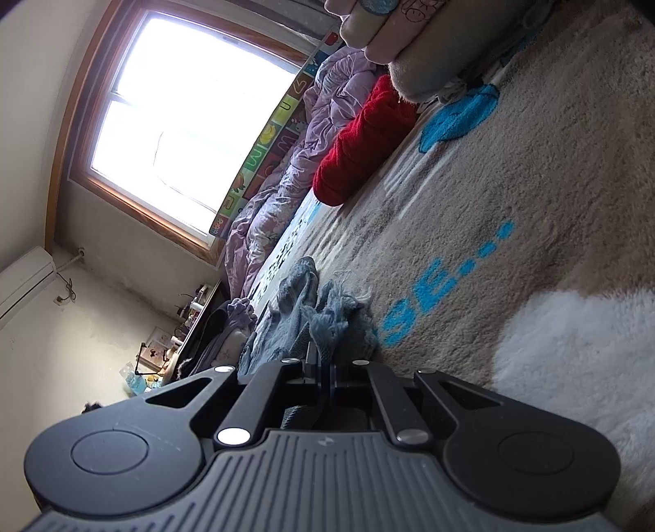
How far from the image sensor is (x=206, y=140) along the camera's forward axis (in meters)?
1.80

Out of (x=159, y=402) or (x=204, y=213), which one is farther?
(x=204, y=213)

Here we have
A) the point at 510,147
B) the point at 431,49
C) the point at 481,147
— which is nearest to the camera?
the point at 510,147

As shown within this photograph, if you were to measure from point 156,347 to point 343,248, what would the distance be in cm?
228.5

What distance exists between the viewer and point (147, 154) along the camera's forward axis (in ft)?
6.07

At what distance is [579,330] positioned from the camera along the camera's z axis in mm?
62

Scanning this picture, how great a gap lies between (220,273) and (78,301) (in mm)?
1346

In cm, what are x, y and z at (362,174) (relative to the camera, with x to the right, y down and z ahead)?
(5.5, -14.1, 40.6)

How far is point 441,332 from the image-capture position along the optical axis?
0.396 ft

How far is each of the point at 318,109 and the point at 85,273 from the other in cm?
245.7

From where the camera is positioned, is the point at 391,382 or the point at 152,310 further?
the point at 152,310

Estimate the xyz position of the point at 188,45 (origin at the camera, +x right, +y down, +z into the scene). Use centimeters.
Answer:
(-90.9, -155.9, 146.1)

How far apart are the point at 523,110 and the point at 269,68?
1941 millimetres

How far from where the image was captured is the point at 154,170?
6.257ft

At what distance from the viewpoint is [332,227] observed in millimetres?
450

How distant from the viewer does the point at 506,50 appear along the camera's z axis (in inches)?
6.34

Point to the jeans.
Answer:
(303, 311)

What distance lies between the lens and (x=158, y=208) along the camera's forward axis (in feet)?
6.73

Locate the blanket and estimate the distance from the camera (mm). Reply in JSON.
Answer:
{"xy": [532, 205], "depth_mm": 100}
